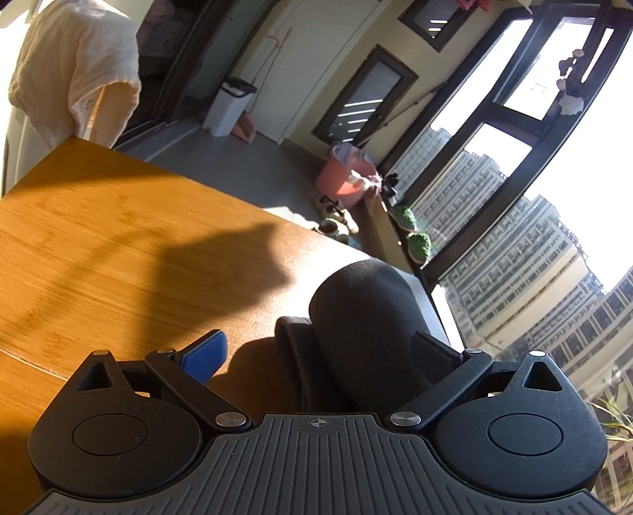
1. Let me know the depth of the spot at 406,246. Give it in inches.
66.5 inches.
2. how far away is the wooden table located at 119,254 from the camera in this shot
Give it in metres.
0.208 metres.
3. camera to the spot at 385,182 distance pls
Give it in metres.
2.360 metres.
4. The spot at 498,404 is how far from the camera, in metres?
0.061 metres.
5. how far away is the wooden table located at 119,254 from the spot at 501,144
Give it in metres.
1.882 metres.
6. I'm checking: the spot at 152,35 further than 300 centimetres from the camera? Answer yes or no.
No.
